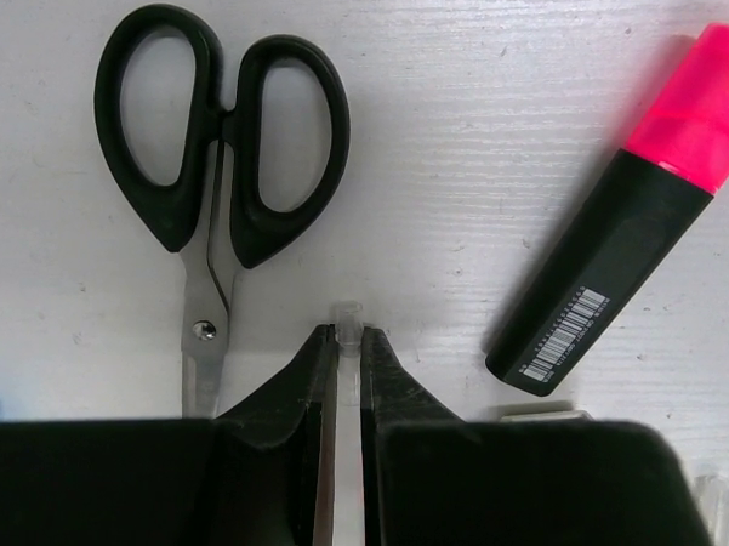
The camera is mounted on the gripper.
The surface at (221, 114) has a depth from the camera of 12.2 cm.
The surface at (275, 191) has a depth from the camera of 13.2 cm.
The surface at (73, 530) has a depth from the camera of 3.0 cm.
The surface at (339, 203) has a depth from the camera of 13.5 cm.
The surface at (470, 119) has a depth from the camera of 12.6 cm.
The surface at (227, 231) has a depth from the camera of 13.5 cm.
